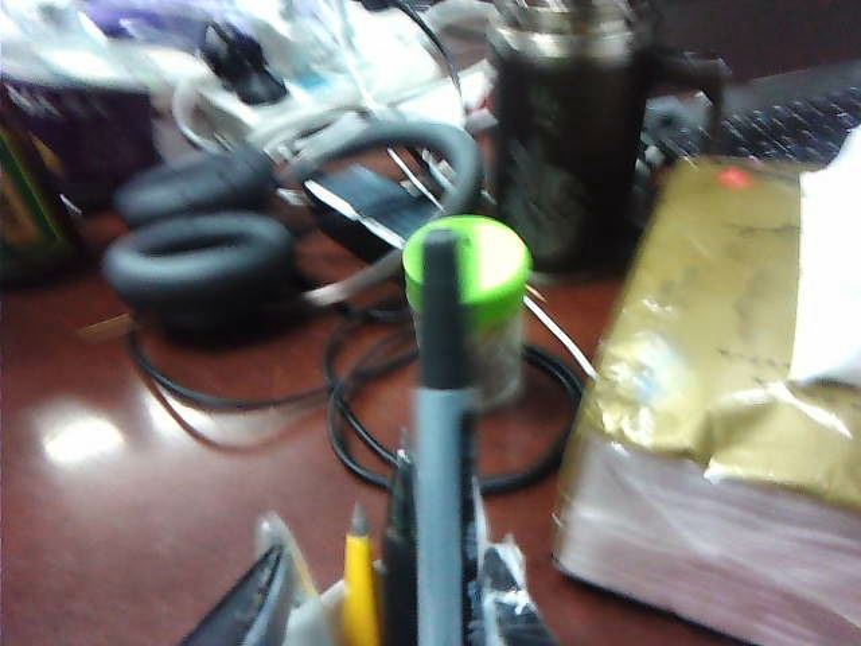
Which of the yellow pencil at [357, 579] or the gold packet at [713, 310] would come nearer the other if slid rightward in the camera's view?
the yellow pencil
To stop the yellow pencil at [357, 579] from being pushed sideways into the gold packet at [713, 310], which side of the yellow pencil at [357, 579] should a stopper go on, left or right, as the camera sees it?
right
